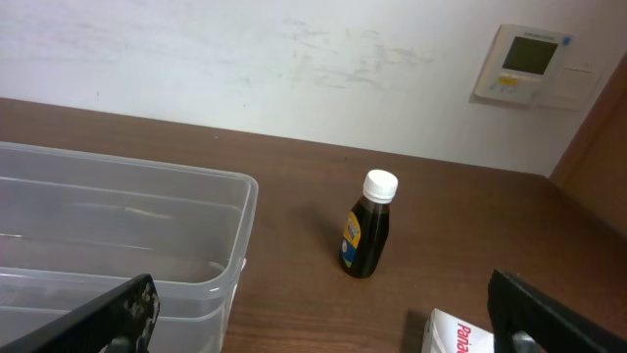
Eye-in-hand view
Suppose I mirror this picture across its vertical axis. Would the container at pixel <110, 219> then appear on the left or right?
right
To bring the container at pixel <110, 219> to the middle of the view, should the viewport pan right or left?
left
